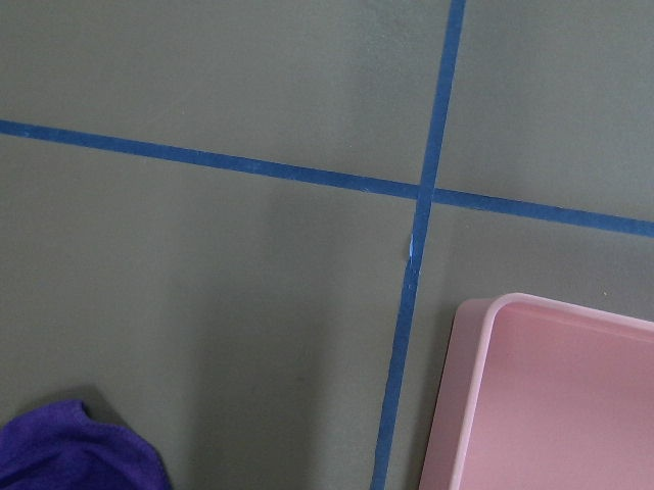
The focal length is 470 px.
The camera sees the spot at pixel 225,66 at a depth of 33.5 cm.
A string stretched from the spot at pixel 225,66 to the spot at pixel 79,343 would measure 22.2 cm.
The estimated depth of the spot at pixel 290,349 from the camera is 32.4 cm.
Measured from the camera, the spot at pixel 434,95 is 32.5 cm away.
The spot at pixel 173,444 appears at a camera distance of 32.7 cm.
